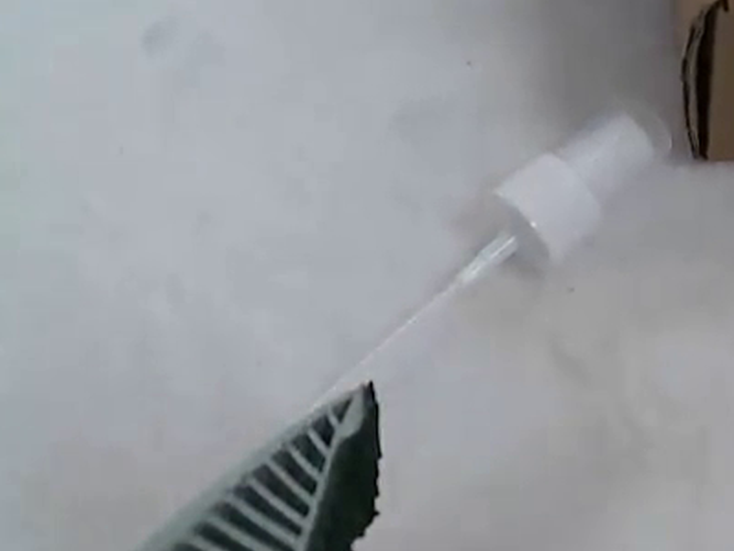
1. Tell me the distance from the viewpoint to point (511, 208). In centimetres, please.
19.0cm
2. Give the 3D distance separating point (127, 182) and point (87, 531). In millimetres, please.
96mm
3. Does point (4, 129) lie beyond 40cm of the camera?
No
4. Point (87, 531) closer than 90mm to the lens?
No
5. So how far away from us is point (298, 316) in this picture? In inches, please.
8.1in
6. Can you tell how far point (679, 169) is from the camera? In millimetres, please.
195mm
